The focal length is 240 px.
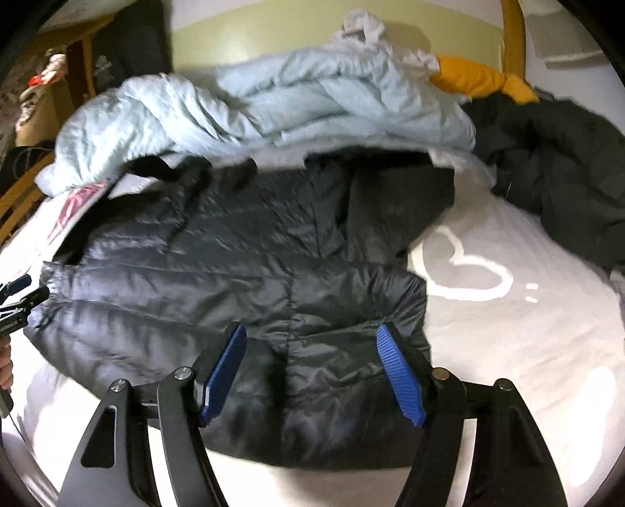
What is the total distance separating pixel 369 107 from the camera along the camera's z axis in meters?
0.49

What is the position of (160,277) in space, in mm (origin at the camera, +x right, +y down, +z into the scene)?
(-125, 12, 171)

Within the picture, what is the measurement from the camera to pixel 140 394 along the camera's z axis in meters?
0.06

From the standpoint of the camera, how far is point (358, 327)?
153 millimetres

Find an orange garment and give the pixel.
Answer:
[477, 80]

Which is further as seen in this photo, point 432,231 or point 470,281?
point 432,231

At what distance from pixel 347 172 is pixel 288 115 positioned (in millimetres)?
362

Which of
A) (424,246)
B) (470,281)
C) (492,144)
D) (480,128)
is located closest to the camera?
(470,281)

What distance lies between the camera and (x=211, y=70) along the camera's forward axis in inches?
22.98

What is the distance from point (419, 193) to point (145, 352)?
0.33 meters

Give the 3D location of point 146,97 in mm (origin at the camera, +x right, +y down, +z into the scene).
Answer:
(-514, -519, 478)

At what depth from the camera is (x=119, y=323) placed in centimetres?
14.7

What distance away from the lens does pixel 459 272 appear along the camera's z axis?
0.23m

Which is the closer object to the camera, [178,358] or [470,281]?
[178,358]

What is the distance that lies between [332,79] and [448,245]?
0.51 meters

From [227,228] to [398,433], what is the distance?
0.28 meters

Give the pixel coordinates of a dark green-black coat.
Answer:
[555,168]

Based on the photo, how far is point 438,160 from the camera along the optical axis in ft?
1.50

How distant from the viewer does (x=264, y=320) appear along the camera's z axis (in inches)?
6.24
